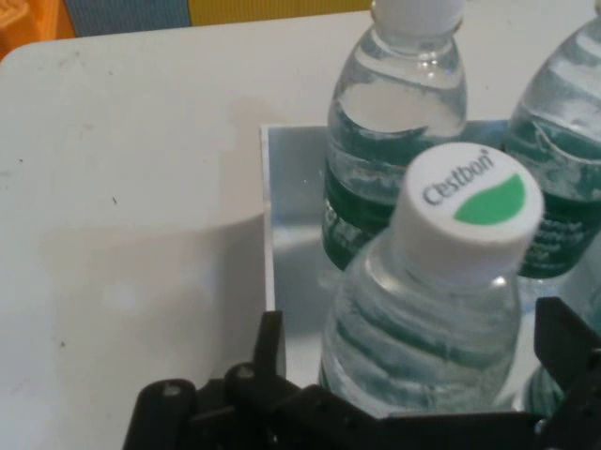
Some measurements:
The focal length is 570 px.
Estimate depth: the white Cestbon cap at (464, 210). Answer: Approx. 12.6 centimetres.
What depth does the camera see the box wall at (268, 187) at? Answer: Approx. 27.9 centimetres.
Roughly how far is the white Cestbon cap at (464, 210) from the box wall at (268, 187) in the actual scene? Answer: Approx. 16.2 centimetres.
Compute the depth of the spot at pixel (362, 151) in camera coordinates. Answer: Approx. 23.6 centimetres.
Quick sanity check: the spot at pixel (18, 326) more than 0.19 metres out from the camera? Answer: Yes.
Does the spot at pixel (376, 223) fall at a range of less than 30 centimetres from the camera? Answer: Yes.
